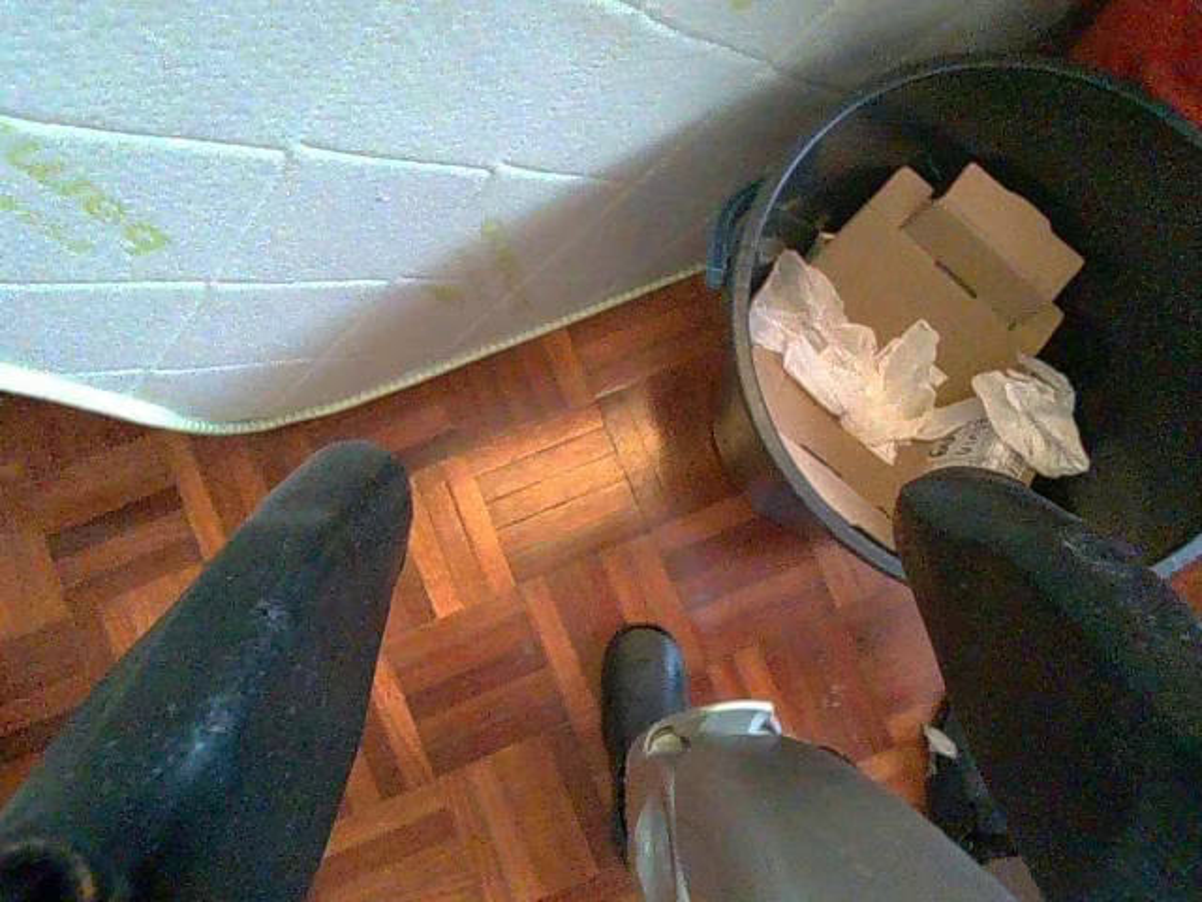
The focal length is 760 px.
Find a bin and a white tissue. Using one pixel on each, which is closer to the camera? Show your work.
Bin: pixel (1103, 158), depth ≈ 43.4 cm
White tissue: pixel (1028, 403), depth ≈ 49.4 cm
Comparison: 43.4 < 49.4
Answer: bin
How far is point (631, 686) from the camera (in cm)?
59.2
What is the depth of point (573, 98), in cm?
34.2
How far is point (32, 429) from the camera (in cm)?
65.2
